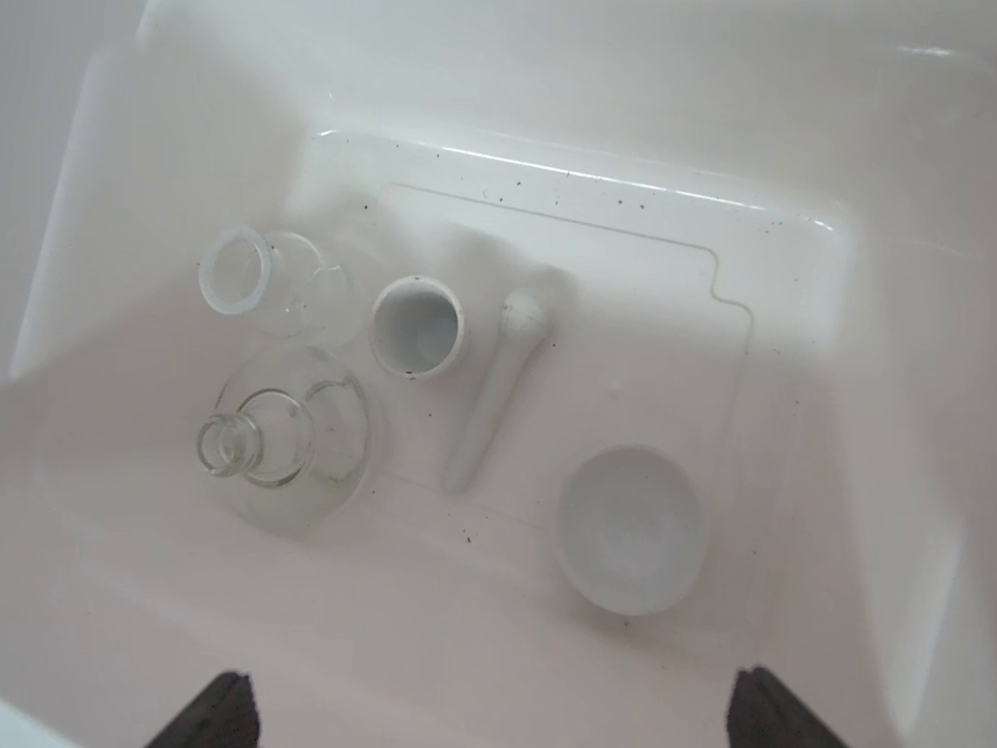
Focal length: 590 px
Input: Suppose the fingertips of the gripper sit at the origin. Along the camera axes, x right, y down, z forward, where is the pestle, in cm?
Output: (0.5, -3.9, 18.6)
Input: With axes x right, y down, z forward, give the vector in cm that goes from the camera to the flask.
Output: (-8.2, 2.9, 24.5)
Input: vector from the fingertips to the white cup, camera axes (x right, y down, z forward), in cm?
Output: (-3.1, -6.9, 17.0)
